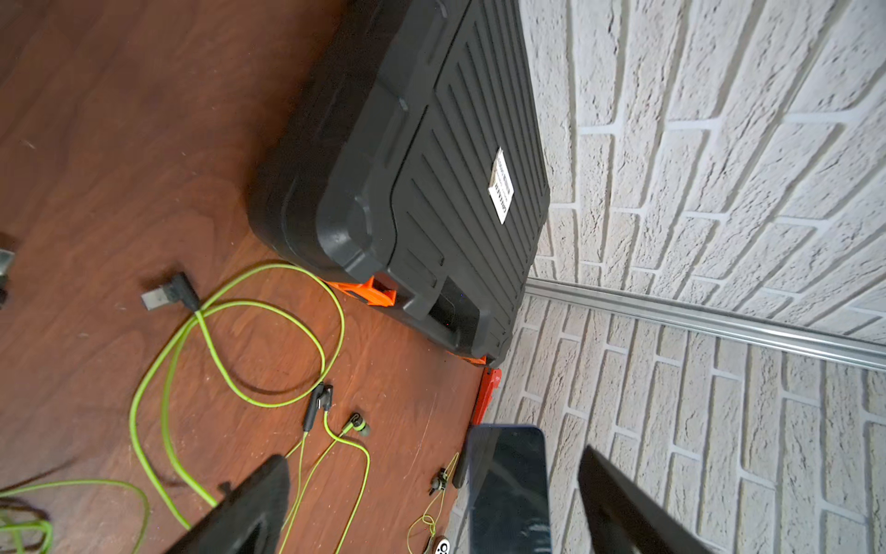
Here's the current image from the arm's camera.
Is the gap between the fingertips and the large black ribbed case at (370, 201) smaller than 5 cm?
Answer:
no
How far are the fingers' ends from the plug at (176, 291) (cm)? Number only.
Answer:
15.3
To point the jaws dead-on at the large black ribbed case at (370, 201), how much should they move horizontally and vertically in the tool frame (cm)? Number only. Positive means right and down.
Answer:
(-3.4, -5.2)
